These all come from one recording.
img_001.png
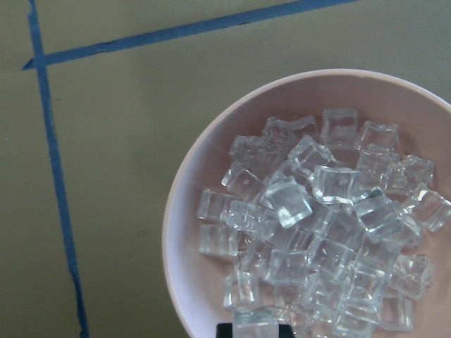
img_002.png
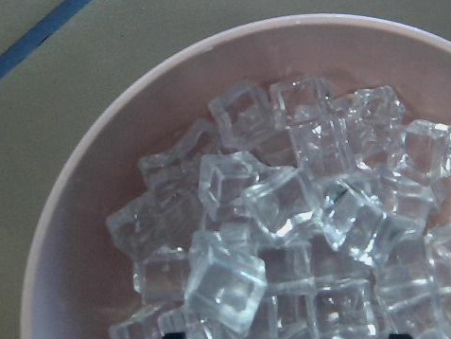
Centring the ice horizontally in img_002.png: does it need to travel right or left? left
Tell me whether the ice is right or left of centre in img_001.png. right
